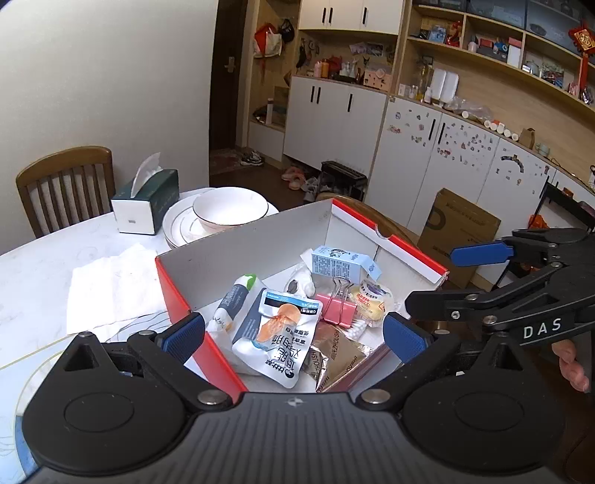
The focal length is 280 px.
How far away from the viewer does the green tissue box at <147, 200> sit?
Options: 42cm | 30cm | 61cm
42cm
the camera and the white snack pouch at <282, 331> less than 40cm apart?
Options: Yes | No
Yes
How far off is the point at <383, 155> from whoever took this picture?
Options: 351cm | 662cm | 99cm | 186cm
186cm
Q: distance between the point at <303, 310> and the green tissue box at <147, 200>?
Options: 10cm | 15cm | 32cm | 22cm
32cm
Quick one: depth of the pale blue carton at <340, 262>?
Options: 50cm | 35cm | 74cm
35cm
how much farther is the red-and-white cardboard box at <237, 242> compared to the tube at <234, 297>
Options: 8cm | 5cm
5cm
